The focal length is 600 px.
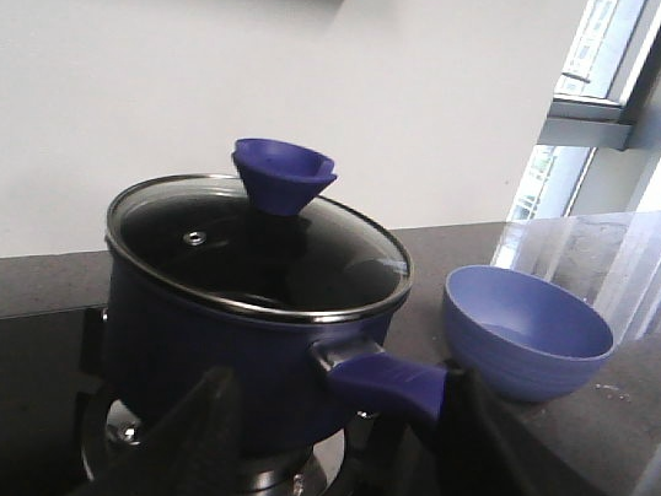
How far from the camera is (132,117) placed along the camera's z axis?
0.535 m

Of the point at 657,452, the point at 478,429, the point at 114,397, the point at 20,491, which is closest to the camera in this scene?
the point at 478,429

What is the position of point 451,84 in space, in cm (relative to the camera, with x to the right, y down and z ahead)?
(14.8, -20.0, 73.6)

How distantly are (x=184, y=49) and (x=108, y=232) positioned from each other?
0.284m

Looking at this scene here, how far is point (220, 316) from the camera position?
26.7 centimetres

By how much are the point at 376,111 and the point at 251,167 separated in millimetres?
420

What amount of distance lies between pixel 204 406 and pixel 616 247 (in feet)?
3.141

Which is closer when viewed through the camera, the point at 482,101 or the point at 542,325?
the point at 542,325

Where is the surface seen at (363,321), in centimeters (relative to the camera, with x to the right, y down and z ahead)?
(1.5, 3.5, 28.7)

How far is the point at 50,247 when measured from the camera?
555mm

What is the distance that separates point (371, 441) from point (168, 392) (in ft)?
0.539

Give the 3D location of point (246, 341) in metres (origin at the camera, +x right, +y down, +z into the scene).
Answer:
(-0.038, 0.042, 0.273)

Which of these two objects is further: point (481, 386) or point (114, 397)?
point (114, 397)

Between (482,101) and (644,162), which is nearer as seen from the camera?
(482,101)

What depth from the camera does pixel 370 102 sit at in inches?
26.73

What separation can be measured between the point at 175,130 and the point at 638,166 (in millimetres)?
1543

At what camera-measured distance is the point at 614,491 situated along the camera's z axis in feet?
1.444

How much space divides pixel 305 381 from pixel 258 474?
0.286ft

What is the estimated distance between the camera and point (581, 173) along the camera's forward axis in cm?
182.3

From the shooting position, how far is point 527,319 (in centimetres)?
57.6

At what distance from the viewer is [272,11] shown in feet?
1.850

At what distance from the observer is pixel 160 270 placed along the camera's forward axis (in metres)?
0.278

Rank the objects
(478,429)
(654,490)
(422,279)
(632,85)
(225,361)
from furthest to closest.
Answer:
(632,85) → (422,279) → (654,490) → (225,361) → (478,429)
